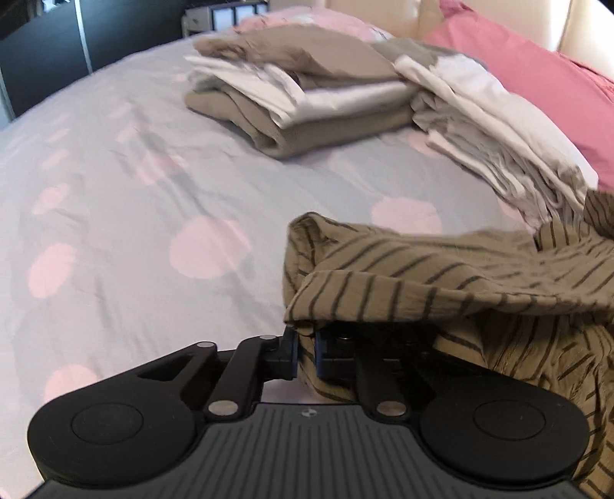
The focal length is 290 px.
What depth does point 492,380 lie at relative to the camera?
0.062 meters

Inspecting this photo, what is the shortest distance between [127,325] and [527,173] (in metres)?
0.425

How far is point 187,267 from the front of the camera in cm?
21.5

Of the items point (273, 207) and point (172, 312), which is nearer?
point (172, 312)

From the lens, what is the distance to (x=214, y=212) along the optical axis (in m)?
0.253

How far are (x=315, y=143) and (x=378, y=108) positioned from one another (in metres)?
0.108

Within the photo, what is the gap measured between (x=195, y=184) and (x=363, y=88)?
0.736ft

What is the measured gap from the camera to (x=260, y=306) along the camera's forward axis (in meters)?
0.198

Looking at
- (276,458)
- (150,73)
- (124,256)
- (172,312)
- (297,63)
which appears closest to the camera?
(276,458)

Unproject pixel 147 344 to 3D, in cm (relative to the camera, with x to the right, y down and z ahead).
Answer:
(-11.4, 6.4, 17.2)

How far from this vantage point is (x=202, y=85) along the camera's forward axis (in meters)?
0.362

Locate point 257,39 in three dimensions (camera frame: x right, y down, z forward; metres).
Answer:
(-0.066, -0.278, 0.287)

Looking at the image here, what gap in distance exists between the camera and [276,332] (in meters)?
0.187

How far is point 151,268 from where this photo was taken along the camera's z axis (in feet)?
0.696

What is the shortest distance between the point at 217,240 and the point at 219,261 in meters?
0.023

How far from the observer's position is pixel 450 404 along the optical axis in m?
0.056

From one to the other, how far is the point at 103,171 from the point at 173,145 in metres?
0.108

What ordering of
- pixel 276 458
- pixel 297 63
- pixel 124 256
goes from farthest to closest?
pixel 297 63
pixel 124 256
pixel 276 458

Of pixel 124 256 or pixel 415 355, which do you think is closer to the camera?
pixel 415 355

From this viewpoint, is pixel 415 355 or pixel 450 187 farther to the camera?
pixel 450 187

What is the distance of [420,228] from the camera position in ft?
0.826

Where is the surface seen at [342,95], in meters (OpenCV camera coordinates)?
(0.037, -0.176, 0.279)

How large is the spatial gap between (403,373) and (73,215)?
359 millimetres
